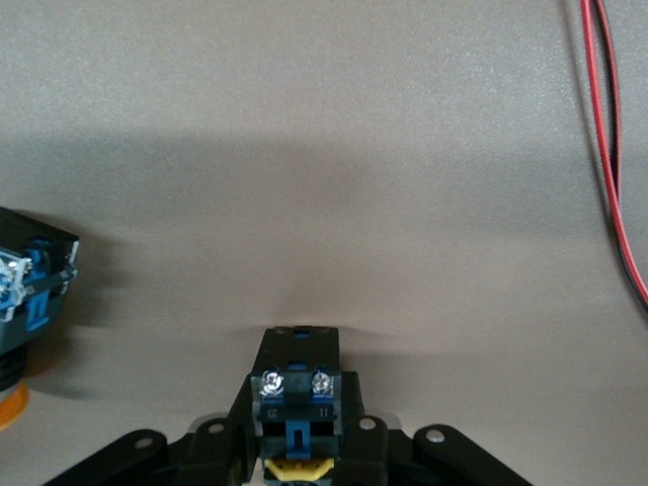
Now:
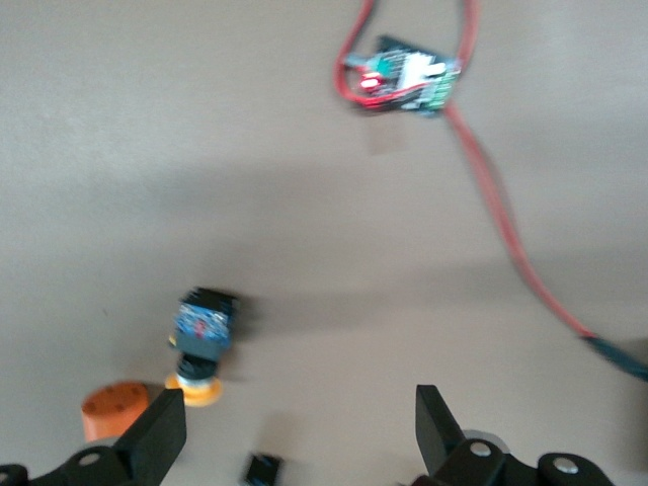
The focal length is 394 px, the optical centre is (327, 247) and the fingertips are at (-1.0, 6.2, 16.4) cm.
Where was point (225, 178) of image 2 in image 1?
out of view
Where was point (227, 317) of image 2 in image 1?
[34, 267]
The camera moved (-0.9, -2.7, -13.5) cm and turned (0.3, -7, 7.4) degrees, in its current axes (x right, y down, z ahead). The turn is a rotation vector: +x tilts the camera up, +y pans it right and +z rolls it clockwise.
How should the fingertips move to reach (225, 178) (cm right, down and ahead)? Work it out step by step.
In image 1: out of view, so can't triangulate
Estimated depth ≈ 26.7 cm
Right of the camera = (x - centre x) × depth / focal length = (225 - 327) × 26.7 / 394 = -6.9 cm
Down from the camera = (y - centre y) × depth / focal length = (178 - 247) × 26.7 / 394 = -4.7 cm
From the fingertips = (right, down, depth) - fingertips = (-6.9, -4.7, 26.7) - (-1.0, 6.2, 16.4) = (-5.9, -10.9, 10.3) cm
Between the fingers? no
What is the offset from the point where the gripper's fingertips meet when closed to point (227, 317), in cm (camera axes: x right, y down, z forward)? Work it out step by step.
In image 1: (34, 267)
Lens distortion: small
With the camera's turn undone = (34, 267) rotated by (-0.3, 7, -7.4) degrees = (107, 299)
Shift in x = 107 - 227 = -120 px
Pixels from centre = 107 - 327 = -220 px
Depth = (focal length × move right - pixels from centre × move ahead) / shift = (394 × (-0.9) - (-220) × (-13.5)) / (-120) = (-354.6 - 2970) / (-120) = -3324.6 / (-120) = 27.7 cm
Right of the camera = (x - centre x) × depth / focal length = (227 - 327) × 27.7 / 394 = -7.0 cm
Down from the camera = (y - centre y) × depth / focal length = (317 - 247) × 27.7 / 394 = 4.9 cm
From the fingertips = (right, down, depth) - fingertips = (-7.0, 4.9, 27.7) - (-1.0, 6.2, 16.4) = (-6.0, -1.3, 11.3) cm
Between the fingers? no
